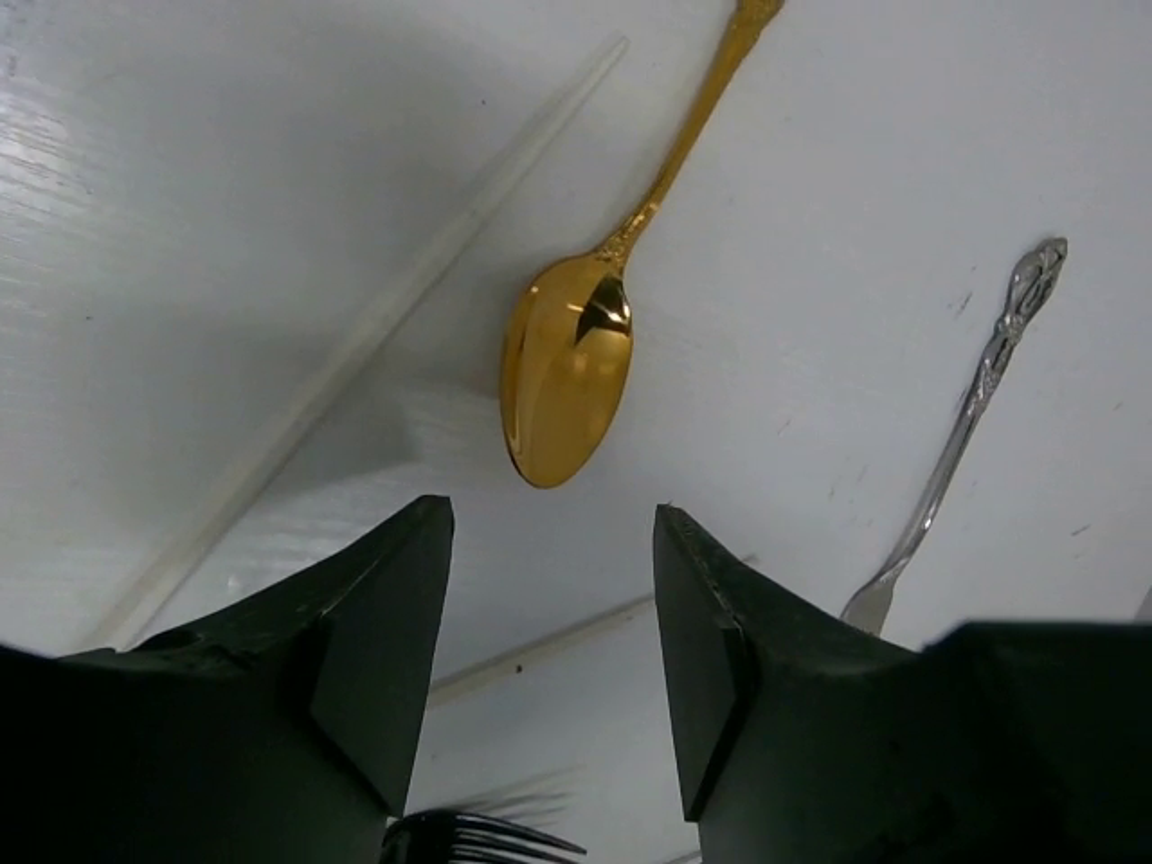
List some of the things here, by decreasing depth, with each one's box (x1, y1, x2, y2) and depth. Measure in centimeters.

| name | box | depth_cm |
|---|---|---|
| gold spoon | [500, 0, 783, 488] | 15.5 |
| white chopstick | [83, 34, 628, 650] | 14.5 |

